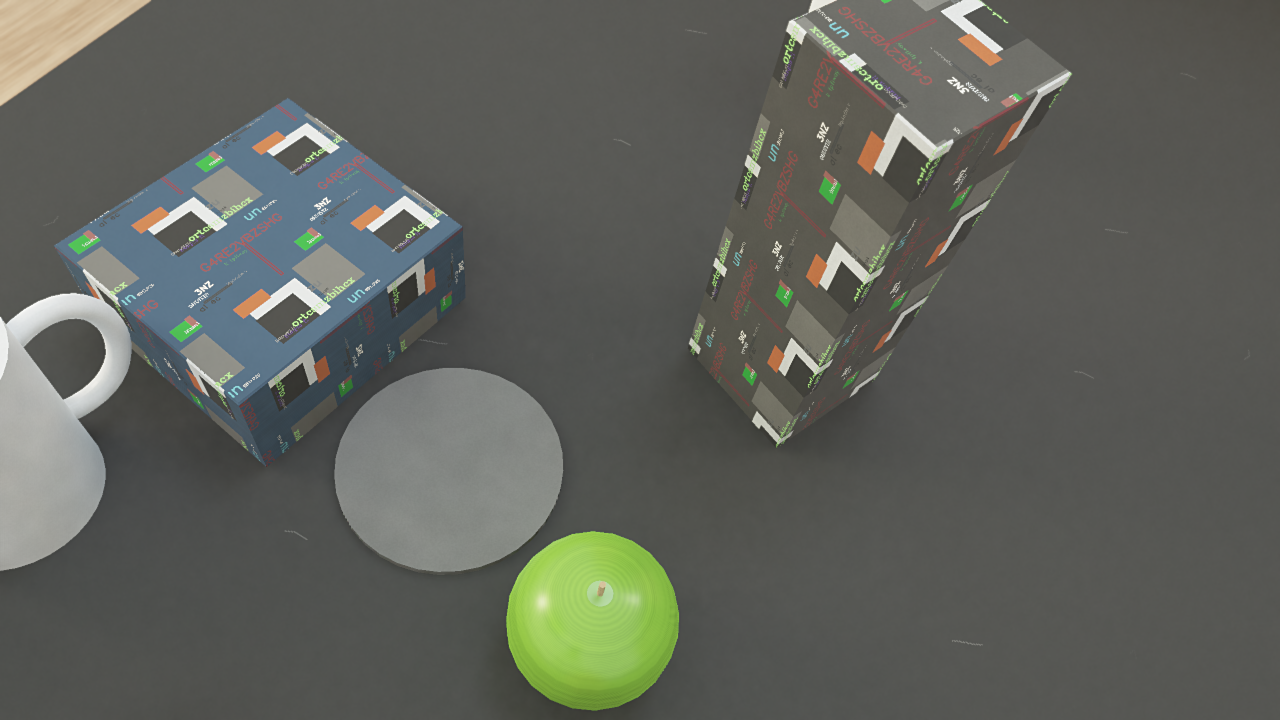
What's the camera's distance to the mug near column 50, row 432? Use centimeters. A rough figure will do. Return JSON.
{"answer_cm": 38}

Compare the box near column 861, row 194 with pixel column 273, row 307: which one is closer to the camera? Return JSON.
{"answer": "box near column 861, row 194"}

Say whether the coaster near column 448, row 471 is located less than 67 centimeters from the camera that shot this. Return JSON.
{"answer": true}

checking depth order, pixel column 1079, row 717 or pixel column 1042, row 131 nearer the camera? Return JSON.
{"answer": "pixel column 1079, row 717"}

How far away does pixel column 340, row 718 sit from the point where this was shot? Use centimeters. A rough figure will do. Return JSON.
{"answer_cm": 40}

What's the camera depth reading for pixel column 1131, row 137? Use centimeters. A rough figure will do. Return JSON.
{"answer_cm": 64}

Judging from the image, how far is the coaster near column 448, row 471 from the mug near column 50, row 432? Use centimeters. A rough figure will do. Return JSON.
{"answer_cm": 16}

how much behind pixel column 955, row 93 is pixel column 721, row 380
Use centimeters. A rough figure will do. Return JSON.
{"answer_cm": 17}

